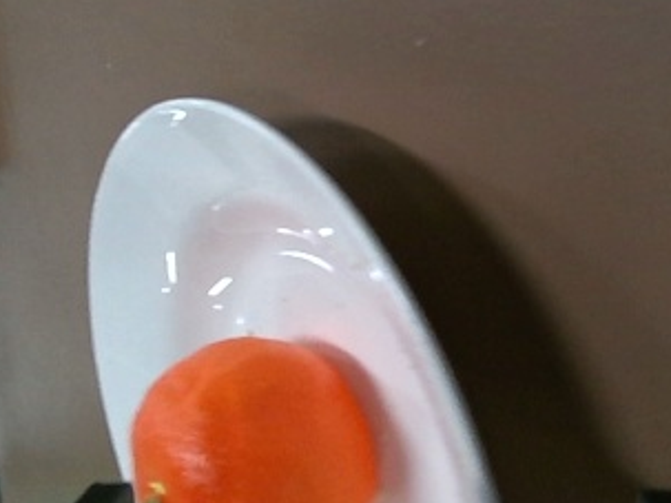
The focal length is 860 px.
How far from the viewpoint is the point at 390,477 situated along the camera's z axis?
0.249 m

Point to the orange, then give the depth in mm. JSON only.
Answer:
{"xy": [257, 468], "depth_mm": 226}

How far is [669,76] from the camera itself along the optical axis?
0.496 feet

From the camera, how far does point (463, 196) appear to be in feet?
0.675

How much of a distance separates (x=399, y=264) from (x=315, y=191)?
47 millimetres

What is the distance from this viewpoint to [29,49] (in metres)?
0.445

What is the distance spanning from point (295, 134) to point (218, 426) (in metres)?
0.089

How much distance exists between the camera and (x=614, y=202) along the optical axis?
0.554 ft

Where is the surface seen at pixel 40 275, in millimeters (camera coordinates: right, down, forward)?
(-167, 13, 519)

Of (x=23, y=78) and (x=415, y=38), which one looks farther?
(x=23, y=78)

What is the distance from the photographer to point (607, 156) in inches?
6.61

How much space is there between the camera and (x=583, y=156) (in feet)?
0.567

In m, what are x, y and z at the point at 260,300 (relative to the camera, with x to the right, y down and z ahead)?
(-0.023, 0.015, 0.284)

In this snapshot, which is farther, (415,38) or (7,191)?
(7,191)

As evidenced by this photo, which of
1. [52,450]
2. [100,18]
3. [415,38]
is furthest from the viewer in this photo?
[52,450]

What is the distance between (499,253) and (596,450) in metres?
0.050

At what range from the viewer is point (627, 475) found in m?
0.183

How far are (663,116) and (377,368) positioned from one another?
11.6 centimetres
